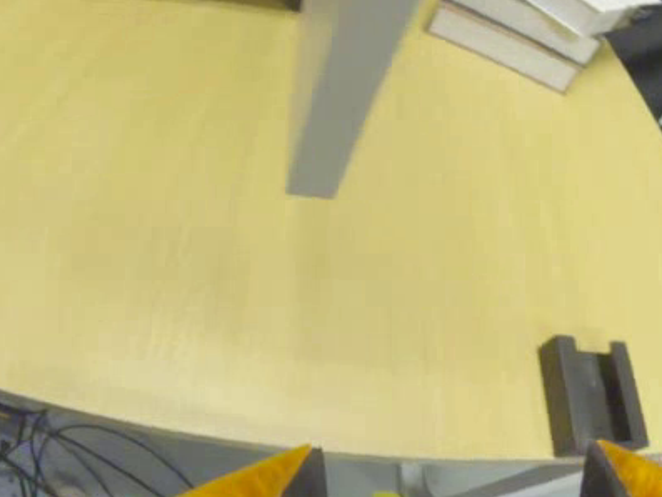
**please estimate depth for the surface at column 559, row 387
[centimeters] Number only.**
24.1

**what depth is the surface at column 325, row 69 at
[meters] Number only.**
0.106

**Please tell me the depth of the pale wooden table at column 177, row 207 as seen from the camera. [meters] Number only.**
0.279

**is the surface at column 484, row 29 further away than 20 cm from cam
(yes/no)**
Yes.

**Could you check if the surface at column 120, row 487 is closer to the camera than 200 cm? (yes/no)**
Yes.

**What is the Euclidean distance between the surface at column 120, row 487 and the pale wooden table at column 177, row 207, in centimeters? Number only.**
79.0

